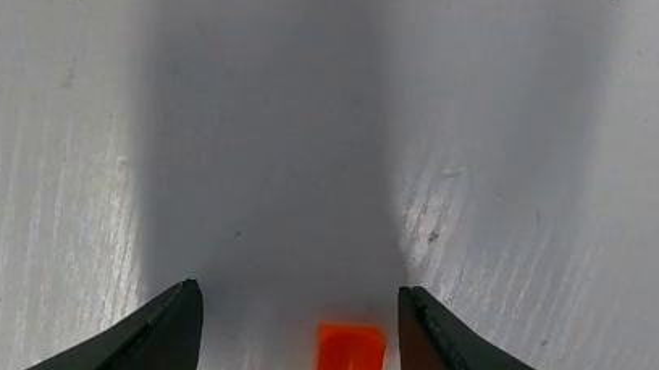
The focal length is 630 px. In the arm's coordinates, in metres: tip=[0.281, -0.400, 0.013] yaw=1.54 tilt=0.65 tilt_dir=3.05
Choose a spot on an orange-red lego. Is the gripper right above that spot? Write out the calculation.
Orange-red lego: pixel (351, 349)
Where the gripper would land: (297, 291)
Offset right in the image ~ 0.013 m
Offset up in the image ~ -0.015 m
Image right, in the arm's axes = (cos(yaw), sin(yaw)) = (cos(1.54), sin(1.54)) = (0.031, 1.000)
Image up, in the arm's axes = (-sin(yaw), cos(yaw)) = (-1.000, 0.031)
Move = offset right * image right + offset up * image up = 0.013 * (0.031, 1.000) + (-0.015) * (-1.000, 0.031) = (0.015, 0.013) m
New position = tip + move = (0.281, -0.400) + (0.015, 0.013) = (0.296, -0.387) m
Length of the move = sqrt(0.015**2 + 0.013**2) = 0.01985 m
Lined up (within 0.02 m)? 0.01985 < 0.02, so yes
